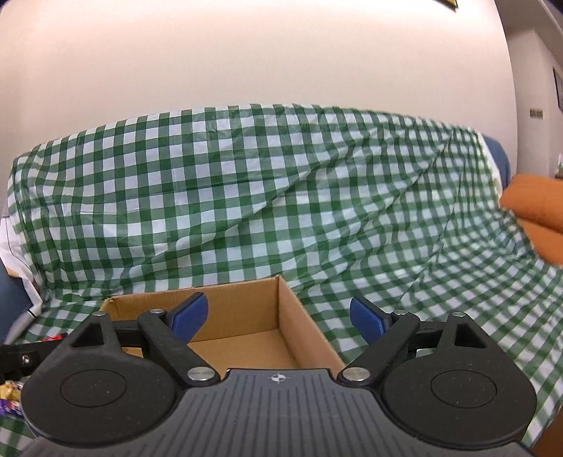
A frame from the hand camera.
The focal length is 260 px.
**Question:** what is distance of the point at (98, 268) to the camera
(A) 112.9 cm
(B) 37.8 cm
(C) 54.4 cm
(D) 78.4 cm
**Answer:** (C)

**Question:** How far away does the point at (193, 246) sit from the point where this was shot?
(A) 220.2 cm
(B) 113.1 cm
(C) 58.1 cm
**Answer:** (C)

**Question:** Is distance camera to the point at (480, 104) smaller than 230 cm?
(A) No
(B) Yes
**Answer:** (B)

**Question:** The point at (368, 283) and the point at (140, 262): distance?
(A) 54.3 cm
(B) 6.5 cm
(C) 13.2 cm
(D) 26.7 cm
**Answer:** (A)

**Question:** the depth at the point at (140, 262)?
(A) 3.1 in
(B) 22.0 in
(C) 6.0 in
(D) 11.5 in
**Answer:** (B)

